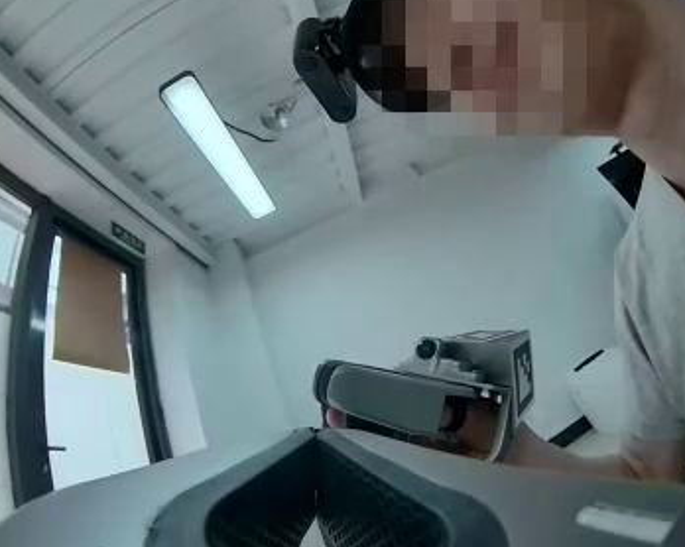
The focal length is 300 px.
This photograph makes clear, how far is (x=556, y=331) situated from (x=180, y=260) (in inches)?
118.99

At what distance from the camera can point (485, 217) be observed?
2.569 metres

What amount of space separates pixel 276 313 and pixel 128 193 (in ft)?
4.901

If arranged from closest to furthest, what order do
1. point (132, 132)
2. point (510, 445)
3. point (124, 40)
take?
point (510, 445) → point (124, 40) → point (132, 132)

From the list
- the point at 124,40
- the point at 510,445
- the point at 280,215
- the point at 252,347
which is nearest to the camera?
the point at 510,445

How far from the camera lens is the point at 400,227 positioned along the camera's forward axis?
105.13 inches

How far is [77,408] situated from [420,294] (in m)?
2.360

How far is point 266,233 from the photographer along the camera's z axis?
2.930 meters

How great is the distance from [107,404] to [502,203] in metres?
3.348

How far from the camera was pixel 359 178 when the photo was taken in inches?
109.53

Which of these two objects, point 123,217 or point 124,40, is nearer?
point 124,40

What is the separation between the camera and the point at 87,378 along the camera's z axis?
3.851 ft

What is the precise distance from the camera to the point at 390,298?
94.11 inches

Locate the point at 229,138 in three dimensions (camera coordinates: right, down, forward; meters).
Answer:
(-0.601, -0.739, 1.449)

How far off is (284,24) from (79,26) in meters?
1.143

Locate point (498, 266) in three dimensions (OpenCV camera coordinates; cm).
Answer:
(129.4, -5.3, 235.6)

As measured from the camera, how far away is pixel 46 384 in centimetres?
92.1

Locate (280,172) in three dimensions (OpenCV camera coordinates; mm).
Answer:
(-509, -857, 2376)

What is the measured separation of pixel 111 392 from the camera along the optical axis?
1.286 m

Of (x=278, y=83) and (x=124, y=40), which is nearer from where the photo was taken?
(x=124, y=40)

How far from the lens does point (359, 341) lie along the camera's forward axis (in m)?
2.276

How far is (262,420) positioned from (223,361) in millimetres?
540

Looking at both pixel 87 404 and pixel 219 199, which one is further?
pixel 219 199
